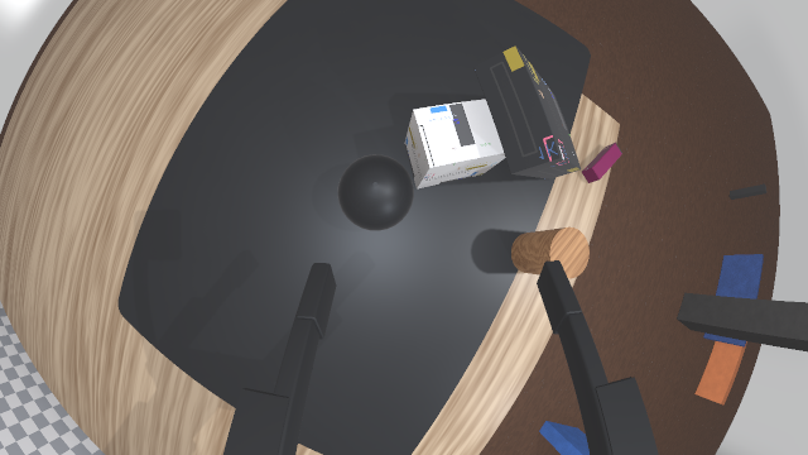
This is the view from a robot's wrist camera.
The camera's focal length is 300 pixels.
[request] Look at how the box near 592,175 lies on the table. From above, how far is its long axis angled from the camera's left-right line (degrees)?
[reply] approximately 38 degrees
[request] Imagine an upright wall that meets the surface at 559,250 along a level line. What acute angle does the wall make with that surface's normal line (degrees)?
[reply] approximately 0 degrees
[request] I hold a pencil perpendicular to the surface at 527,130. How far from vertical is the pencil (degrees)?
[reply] approximately 46 degrees
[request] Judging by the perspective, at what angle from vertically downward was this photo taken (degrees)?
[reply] approximately 7 degrees
